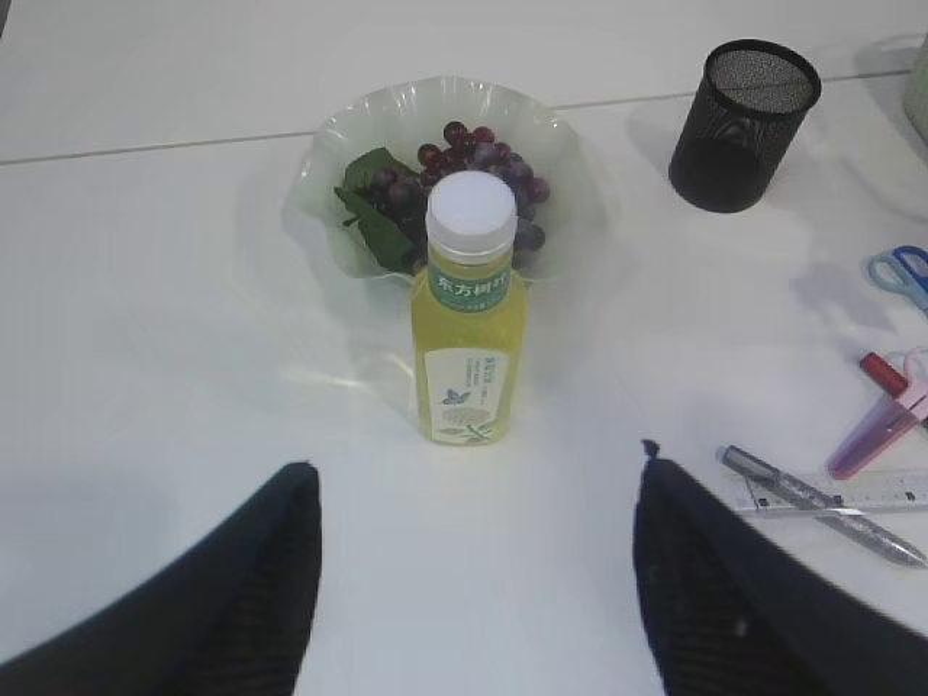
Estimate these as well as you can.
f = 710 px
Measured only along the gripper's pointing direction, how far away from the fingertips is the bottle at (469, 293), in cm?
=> Something like 21.7 centimetres.
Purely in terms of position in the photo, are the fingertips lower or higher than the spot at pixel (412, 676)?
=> The fingertips are higher in the photo.
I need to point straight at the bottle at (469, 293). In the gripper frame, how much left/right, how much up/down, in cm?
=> The gripper should go 0.2 centimetres left and 3.4 centimetres down.
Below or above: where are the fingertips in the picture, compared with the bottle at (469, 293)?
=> The fingertips appear below the bottle at (469, 293) in the picture.
